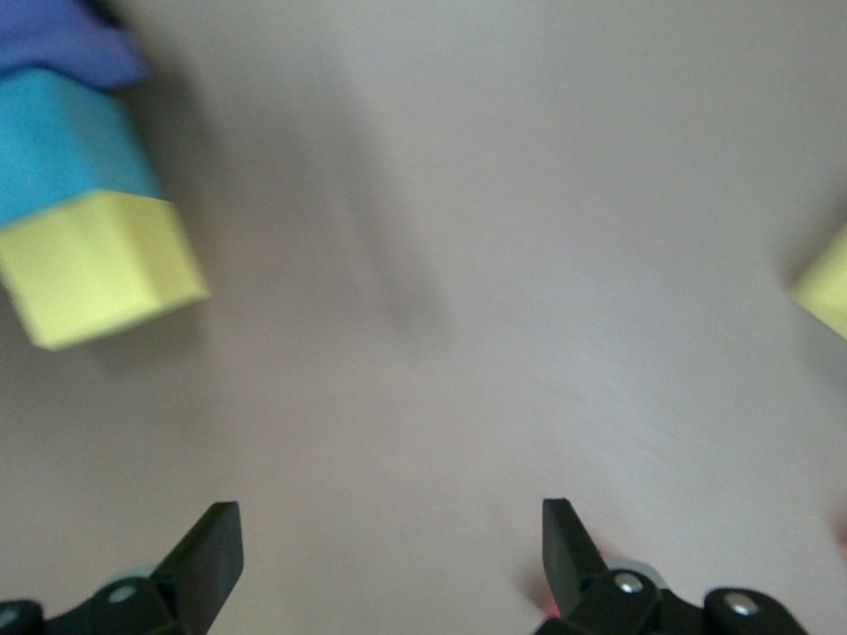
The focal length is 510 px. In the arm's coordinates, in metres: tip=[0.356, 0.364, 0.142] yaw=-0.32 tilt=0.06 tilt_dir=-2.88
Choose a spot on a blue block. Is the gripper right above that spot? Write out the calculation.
Blue block: pixel (69, 144)
Going straight down, the gripper lands at: (418, 382)
Offset right in the image ≈ -0.160 m
Offset up in the image ≈ 0.131 m
Image right, in the arm's axes = (cos(yaw), sin(yaw)) = (cos(-0.32), sin(-0.32)) = (0.949, -0.315)
Image up, in the arm's axes = (-sin(yaw), cos(yaw)) = (0.315, 0.949)
Move = offset right * image right + offset up * image up = -0.160 * (0.949, -0.315) + 0.131 * (0.315, 0.949) = (-0.111, 0.175) m
New position = tip + move = (0.356, 0.364) + (-0.111, 0.175) = (0.245, 0.539) m
Distance to move = sqrt((-0.111)^2 + 0.175^2) = 0.207 m
Lined up (within 0.02 m)? 0.207 >= 0.02, so no
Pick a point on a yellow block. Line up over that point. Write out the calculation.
Yellow block: pixel (98, 263)
Going straight down, the gripper lands at: (418, 382)
Offset right in the image ≈ -0.151 m
Offset up in the image ≈ 0.075 m
Image right, in the arm's axes = (cos(yaw), sin(yaw)) = (cos(-0.32), sin(-0.32)) = (0.949, -0.315)
Image up, in the arm's axes = (-sin(yaw), cos(yaw)) = (0.315, 0.949)
Move = offset right * image right + offset up * image up = -0.151 * (0.949, -0.315) + 0.075 * (0.315, 0.949) = (-0.120, 0.119) m
New position = tip + move = (0.356, 0.364) + (-0.120, 0.119) = (0.236, 0.483) m
Distance to move = sqrt((-0.120)^2 + 0.119^2) = 0.169 m
Lined up already (within 0.02 m)? 0.169 >= 0.02, so no
